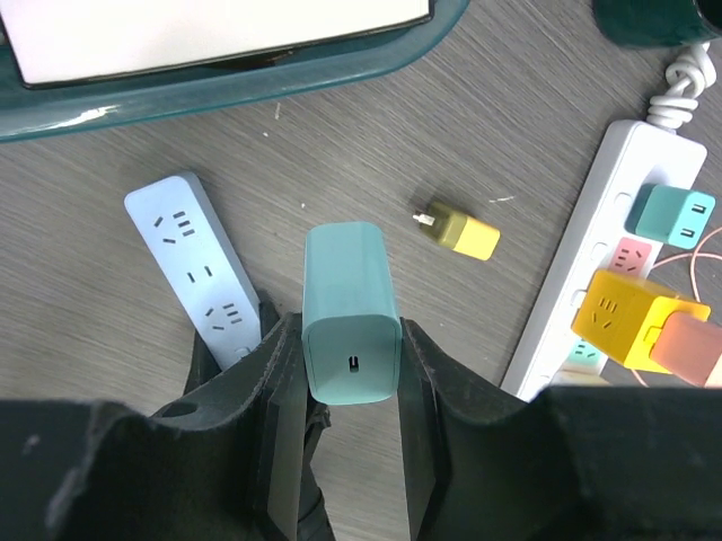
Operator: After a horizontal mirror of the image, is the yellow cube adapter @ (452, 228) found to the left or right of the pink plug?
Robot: right
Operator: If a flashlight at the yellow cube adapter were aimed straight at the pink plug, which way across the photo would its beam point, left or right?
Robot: right
